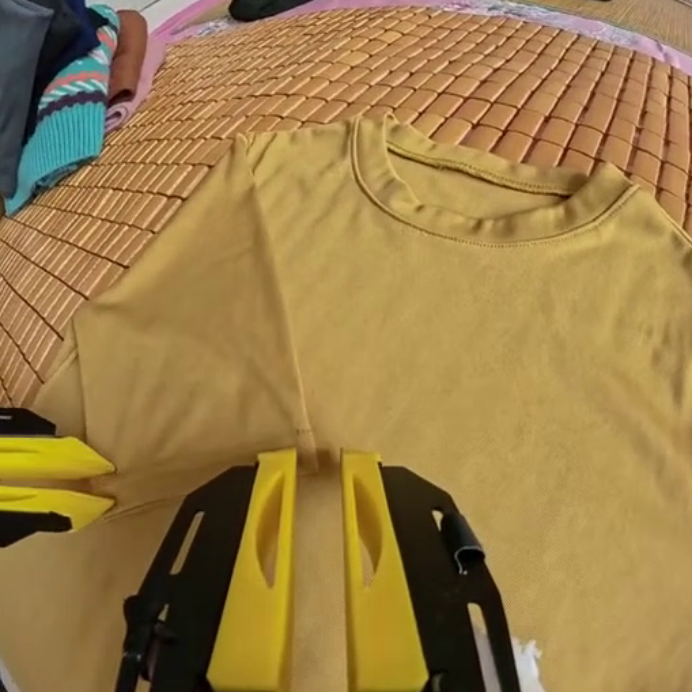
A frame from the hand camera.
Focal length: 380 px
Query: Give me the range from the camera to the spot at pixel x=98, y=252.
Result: 32.2 cm
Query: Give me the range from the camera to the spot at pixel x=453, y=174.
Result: 25.2 cm
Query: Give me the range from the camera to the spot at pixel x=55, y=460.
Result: 16.7 cm
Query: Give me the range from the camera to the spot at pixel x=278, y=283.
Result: 23.4 cm
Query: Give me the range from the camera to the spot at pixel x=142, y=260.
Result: 28.4 cm
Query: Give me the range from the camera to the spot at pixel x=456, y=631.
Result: 5.5 cm
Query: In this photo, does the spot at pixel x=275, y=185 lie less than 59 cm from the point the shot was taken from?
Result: yes
